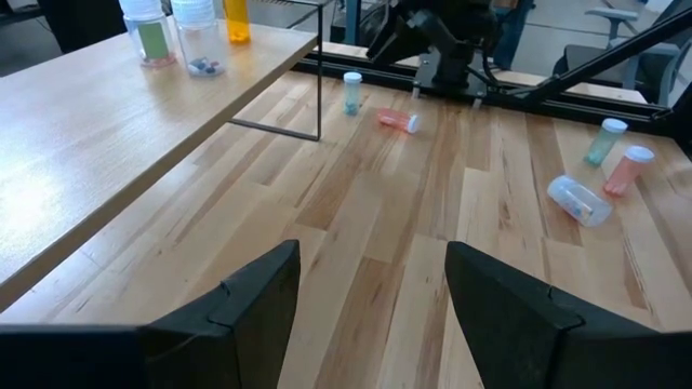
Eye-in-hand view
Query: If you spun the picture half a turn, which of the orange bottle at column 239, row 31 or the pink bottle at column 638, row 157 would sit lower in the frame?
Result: the orange bottle
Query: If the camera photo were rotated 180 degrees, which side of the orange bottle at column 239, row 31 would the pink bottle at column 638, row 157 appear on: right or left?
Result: left
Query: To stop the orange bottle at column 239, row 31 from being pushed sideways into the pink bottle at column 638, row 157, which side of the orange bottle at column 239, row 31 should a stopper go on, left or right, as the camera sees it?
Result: right
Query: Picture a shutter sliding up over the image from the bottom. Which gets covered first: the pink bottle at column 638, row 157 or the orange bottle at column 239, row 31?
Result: the pink bottle
